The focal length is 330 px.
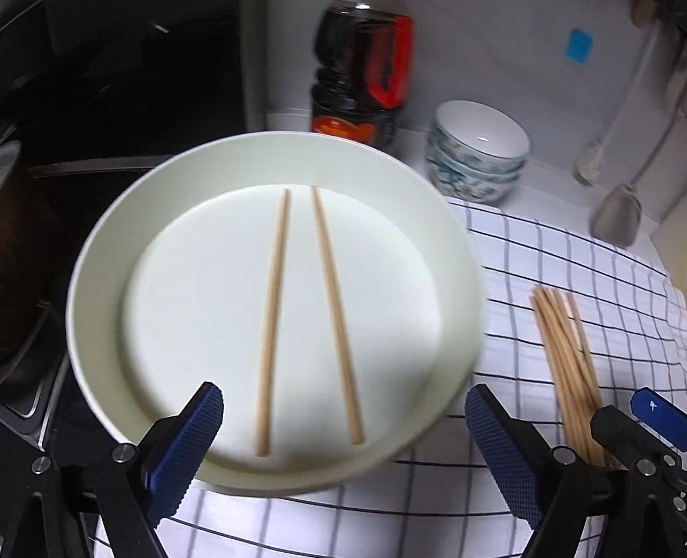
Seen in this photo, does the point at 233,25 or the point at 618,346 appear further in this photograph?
the point at 618,346

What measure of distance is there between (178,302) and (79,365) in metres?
0.10

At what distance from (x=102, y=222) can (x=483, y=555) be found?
0.38m

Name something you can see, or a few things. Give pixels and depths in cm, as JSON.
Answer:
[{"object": "dark sauce bottle", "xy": [364, 73], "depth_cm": 26.8}, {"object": "white deep plate", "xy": [99, 282], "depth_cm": 20.0}, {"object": "checked cloth", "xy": [345, 539], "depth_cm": 16.7}]

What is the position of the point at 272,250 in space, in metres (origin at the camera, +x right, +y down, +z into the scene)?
(-0.060, -0.024, 0.270)

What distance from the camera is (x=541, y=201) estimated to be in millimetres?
414

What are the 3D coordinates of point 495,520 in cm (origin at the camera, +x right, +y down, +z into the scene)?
(11.5, 17.9, 17.7)

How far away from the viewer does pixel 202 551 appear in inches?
5.79

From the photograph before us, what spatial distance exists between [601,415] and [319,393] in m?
0.17

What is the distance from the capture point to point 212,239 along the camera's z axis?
271 millimetres

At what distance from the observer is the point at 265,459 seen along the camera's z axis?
0.578ft

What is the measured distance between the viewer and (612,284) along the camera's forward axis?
32.7 centimetres

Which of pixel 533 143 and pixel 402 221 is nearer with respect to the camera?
pixel 402 221

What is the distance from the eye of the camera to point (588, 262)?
0.33m

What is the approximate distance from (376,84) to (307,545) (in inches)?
15.11

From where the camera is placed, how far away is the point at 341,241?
284 millimetres

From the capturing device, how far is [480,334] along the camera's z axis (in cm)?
18.0

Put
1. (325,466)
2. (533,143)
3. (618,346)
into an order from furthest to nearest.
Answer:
1. (533,143)
2. (618,346)
3. (325,466)
